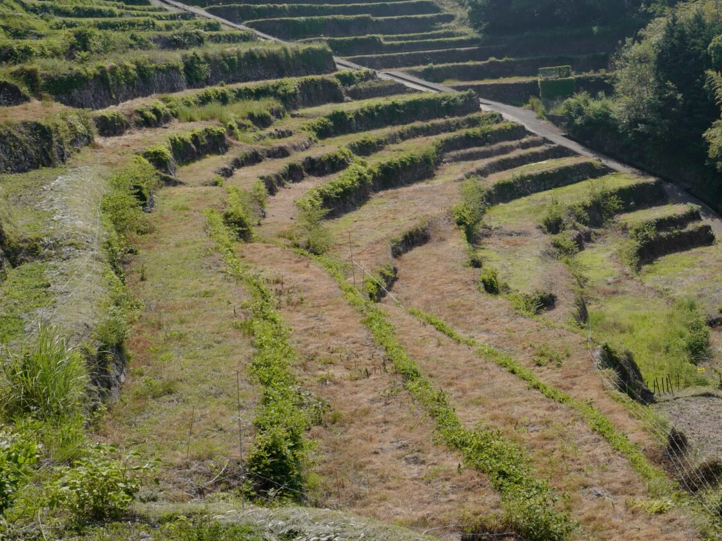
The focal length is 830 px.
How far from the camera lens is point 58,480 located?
8.99m

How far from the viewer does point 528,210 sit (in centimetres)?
3241

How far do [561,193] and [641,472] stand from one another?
22872mm

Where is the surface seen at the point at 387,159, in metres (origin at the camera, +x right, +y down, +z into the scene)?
(1.13, -4.46, 33.04)

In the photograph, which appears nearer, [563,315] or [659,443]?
[659,443]

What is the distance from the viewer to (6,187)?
18883mm

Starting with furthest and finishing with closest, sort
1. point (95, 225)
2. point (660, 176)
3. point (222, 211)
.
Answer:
point (660, 176) → point (222, 211) → point (95, 225)

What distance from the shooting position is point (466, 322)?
20723mm

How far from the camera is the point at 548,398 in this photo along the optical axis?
15.5 meters

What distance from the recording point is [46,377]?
1110 centimetres

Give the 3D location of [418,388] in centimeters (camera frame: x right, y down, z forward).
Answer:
(103, 198, 1461)

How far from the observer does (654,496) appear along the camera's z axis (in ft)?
41.5

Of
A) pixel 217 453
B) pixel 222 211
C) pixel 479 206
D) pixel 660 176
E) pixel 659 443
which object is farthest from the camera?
pixel 660 176

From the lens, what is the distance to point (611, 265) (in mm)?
28413

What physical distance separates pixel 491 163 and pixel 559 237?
795 cm

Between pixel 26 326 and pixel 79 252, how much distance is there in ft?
10.9

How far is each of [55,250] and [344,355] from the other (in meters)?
5.63

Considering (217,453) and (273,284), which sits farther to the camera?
(273,284)

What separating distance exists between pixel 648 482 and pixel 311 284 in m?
8.87

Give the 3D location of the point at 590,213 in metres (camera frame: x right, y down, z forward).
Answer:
(9.45, -2.33, 33.34)

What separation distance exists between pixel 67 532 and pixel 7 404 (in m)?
3.05

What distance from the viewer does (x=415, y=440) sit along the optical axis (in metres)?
13.0

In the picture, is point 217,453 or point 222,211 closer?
point 217,453
